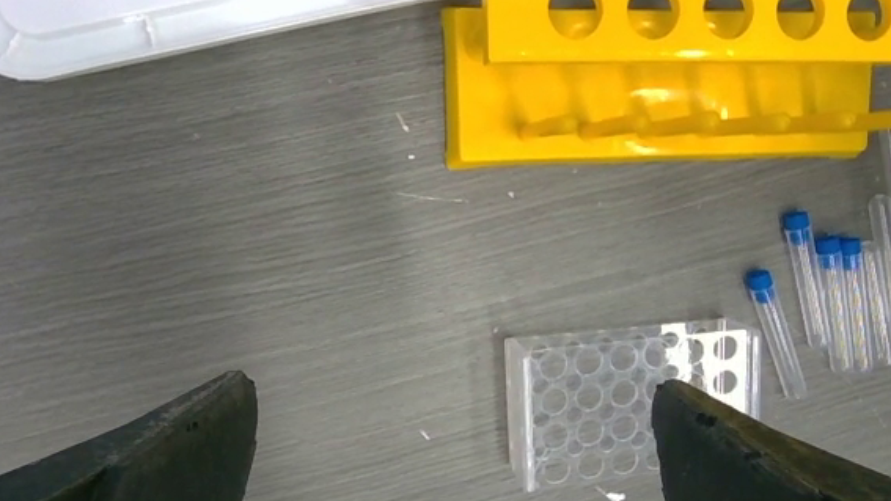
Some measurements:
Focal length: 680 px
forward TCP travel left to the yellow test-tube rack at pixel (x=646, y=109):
8.6 in.
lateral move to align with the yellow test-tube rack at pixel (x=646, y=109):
Right 3.8 in.
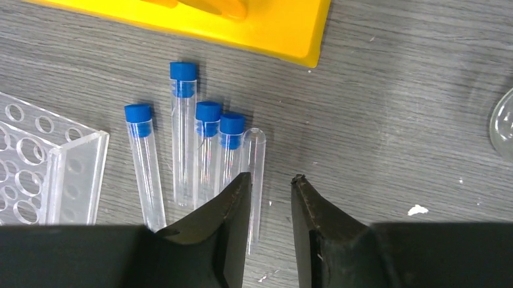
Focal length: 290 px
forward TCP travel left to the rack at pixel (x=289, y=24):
1.5 in.
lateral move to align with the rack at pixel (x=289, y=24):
Right 0.4 in.
